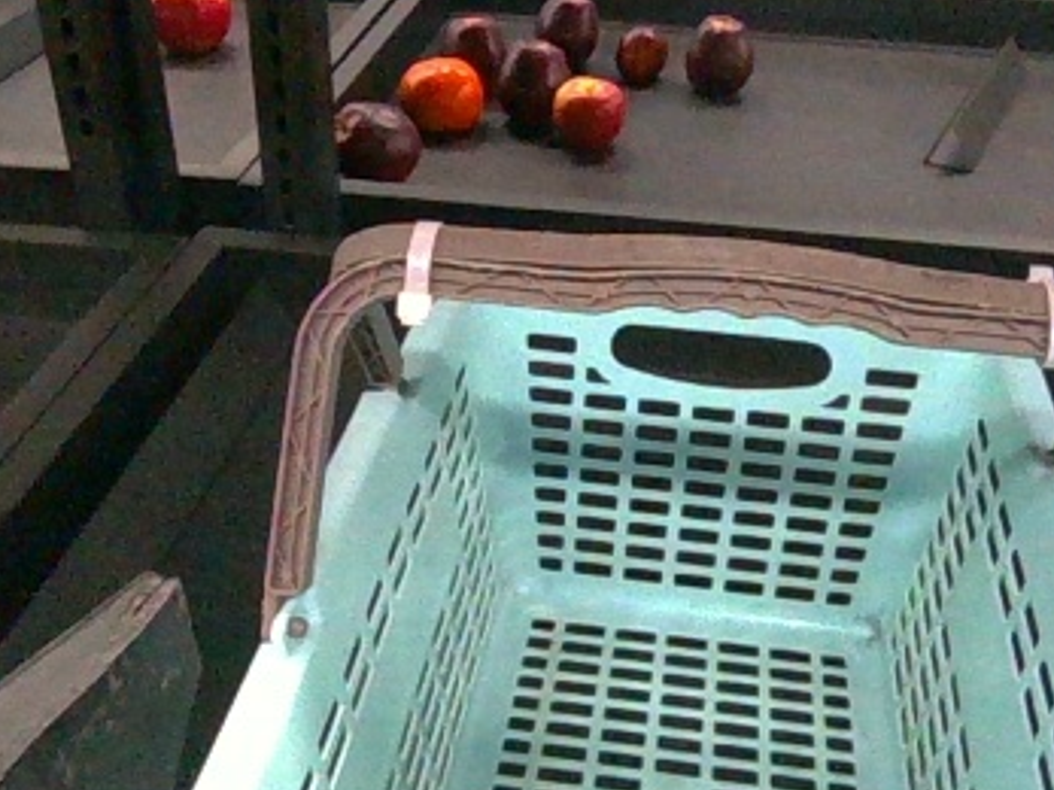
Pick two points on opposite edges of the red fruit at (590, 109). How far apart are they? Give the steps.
Physical size ≈ 7.8 cm
Edge pixels: (590, 77), (590, 153)
Size in pixels = 153 - 77 = 76 px
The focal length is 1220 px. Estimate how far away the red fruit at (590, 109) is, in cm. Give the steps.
Distance = focal length * physical size / size in pixels = 1220 * 7.8 / 76 = 125.2 cm
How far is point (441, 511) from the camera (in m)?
0.538
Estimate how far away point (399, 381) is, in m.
0.488
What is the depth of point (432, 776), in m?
0.528
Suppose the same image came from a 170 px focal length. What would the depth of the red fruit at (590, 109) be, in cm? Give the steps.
Distance = focal length * physical size / size in pixels = 170 * 7.8 / 76 = 17.4 cm
